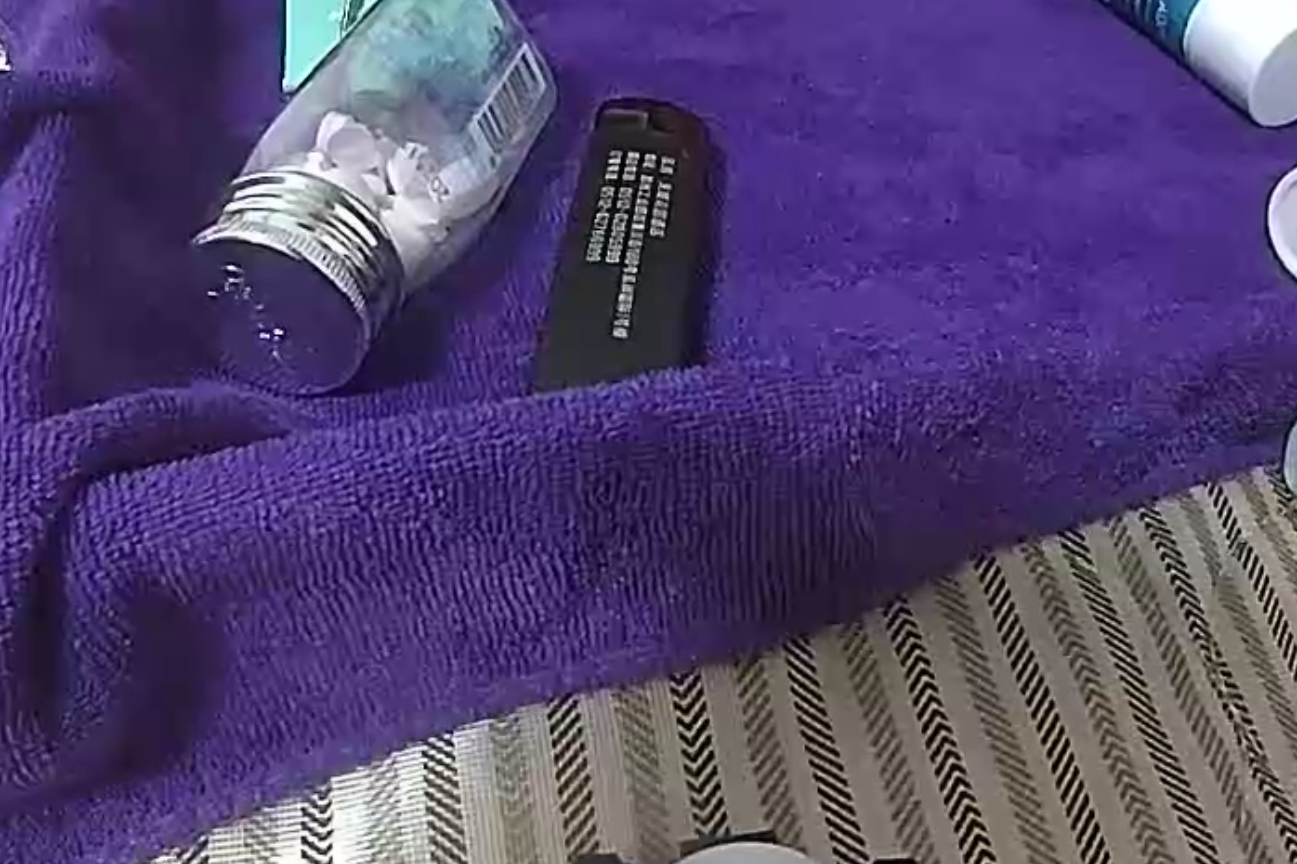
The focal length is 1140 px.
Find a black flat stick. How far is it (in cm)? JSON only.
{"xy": [630, 244], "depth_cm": 17.0}
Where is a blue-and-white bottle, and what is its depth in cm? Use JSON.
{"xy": [1206, 6], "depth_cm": 24.4}
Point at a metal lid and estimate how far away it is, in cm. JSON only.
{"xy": [298, 279], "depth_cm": 13.9}
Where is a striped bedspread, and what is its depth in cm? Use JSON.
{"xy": [1132, 727], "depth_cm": 15.1}
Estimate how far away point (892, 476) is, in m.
0.14
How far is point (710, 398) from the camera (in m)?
0.12
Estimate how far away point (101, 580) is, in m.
0.10
